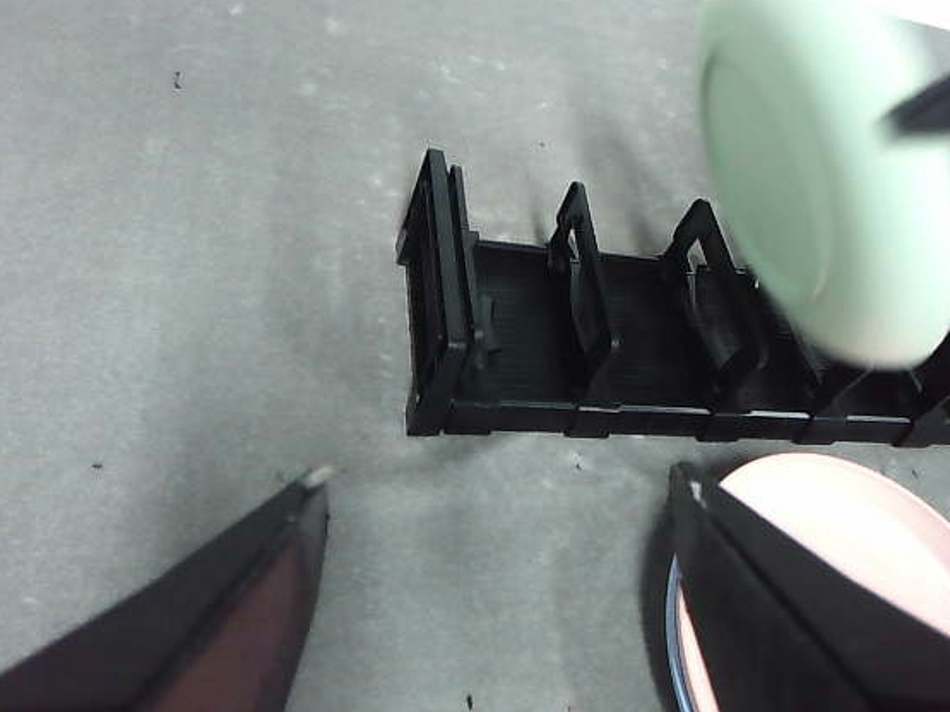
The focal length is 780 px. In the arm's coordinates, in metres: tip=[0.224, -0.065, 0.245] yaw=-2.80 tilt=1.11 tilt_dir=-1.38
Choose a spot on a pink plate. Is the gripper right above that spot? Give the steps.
Pink plate: pixel (873, 550)
Where the gripper would land: below the picture
Gap right in the picture ≈ 0.264 m
Gap up in the picture ≈ 0.114 m
Picture right, in the arm's axes = (cos(yaw), sin(yaw)) = (cos(-2.80), sin(-2.80)) = (-0.942, -0.335)
Picture up, in the arm's axes = (-sin(yaw), cos(yaw)) = (0.335, -0.942)
Move = gap right * picture right + gap up * picture up = 0.264 * (-0.942, -0.335) + 0.114 * (0.335, -0.942) = (-0.210, -0.196) m
Goal = tip + move = (0.224, -0.065) + (-0.210, -0.196) = (0.014, -0.261) m
Length of the move = sqrt((-0.210)^2 + (-0.196)^2) = 0.287 m
Lined up (within 0.02 m)? 0.287 >= 0.02, so no
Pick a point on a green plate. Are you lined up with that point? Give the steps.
Green plate: pixel (820, 149)
Where the gripper would land: below the picture
Gap right in the picture ≈ 0.121 m
Gap up in the picture ≈ 0.160 m
Picture right, in the arm's axes = (cos(yaw), sin(yaw)) = (cos(-2.80), sin(-2.80)) = (-0.942, -0.335)
Picture up, in the arm's axes = (-sin(yaw), cos(yaw)) = (0.335, -0.942)
Move = gap right * picture right + gap up * picture up = 0.121 * (-0.942, -0.335) + 0.160 * (0.335, -0.942) = (-0.060, -0.191) m
Goal = tip + move = (0.224, -0.065) + (-0.060, -0.191) = (0.164, -0.256) m
Length of the move = sqrt((-0.060)^2 + (-0.191)^2) = 0.200 m
Lined up (within 0.02 m)? 0.200 >= 0.02, so no
